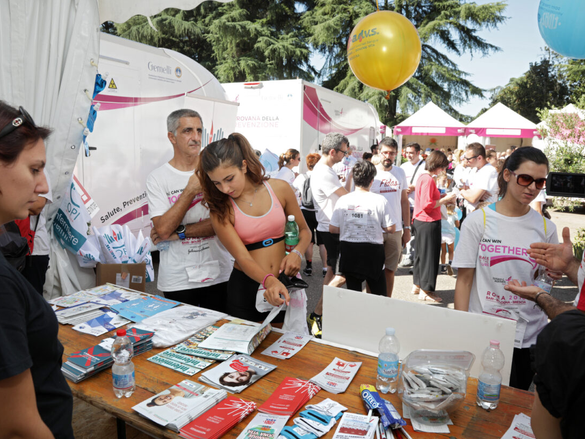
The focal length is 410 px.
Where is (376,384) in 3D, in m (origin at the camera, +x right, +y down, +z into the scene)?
(0.36, 0.70, 1.76)

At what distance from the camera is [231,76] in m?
20.8

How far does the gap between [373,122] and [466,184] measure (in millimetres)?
7625

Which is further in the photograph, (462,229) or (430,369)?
(462,229)

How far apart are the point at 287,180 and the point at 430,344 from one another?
4.54m

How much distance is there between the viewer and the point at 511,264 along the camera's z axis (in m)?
2.22

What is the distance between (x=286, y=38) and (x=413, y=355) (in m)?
21.8

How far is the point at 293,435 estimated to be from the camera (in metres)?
1.43

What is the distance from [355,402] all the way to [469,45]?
27.1 meters

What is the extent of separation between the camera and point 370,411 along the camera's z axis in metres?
1.56

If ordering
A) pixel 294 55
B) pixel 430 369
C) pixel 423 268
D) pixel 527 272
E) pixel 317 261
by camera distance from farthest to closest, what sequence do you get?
1. pixel 294 55
2. pixel 317 261
3. pixel 423 268
4. pixel 527 272
5. pixel 430 369

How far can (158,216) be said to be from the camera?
2.68 metres

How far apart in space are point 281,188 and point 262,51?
20217 mm

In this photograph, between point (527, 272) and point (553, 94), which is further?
point (553, 94)

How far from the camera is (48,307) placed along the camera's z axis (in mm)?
1076

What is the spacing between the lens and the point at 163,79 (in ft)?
18.3

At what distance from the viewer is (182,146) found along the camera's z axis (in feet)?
9.29

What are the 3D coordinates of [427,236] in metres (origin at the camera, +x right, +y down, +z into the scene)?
(1.70, 0.21, 5.23)

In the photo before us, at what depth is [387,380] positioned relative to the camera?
1719 millimetres

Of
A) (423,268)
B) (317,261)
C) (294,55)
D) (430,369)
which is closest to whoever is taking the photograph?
(430,369)

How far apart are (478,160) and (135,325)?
18.7 ft

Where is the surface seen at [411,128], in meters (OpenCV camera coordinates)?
(4.84, -3.69, 16.92)

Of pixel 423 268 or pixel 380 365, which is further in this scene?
pixel 423 268
